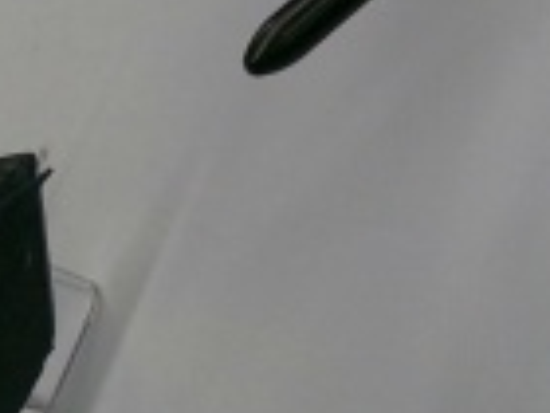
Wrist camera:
* **estimated 3D distance, the spot at 17,171 to the spot at 461,45 (centimetres):** 19
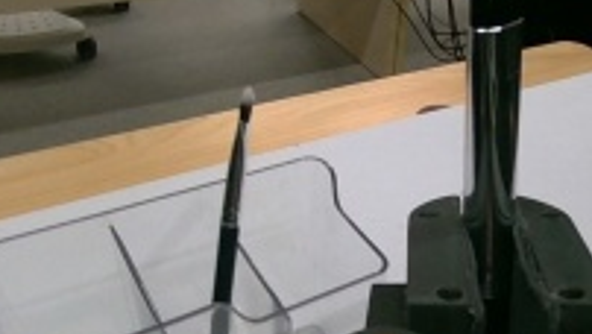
* **estimated 3D distance, the spot at 36,194 to the spot at 42,235 (centimetres):** 23
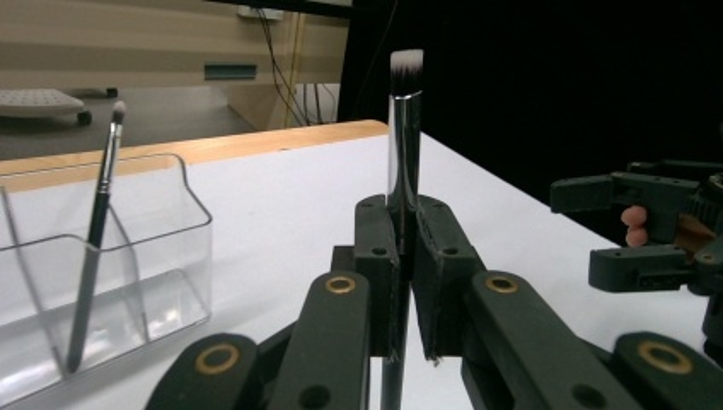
* **estimated 3D distance, the spot at 582,240 to the spot at 164,65 (centimetres):** 139
